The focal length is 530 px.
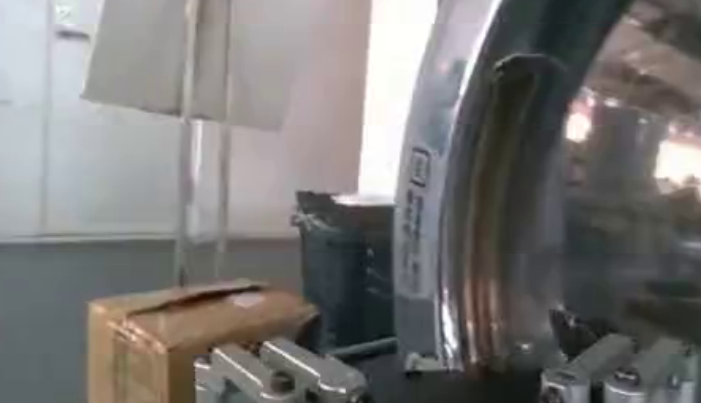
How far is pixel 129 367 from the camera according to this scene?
1.083m

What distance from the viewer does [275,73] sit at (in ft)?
6.189

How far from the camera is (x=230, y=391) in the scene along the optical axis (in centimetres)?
14.5

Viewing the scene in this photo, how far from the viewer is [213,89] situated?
5.720ft

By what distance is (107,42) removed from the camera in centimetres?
145.4

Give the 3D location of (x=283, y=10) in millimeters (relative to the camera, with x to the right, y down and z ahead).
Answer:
(-219, -637, 1788)

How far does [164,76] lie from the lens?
1605 millimetres

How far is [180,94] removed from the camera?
166.4 cm

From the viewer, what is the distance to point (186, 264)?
1.607 m

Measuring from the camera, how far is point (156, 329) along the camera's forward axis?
3.529 ft
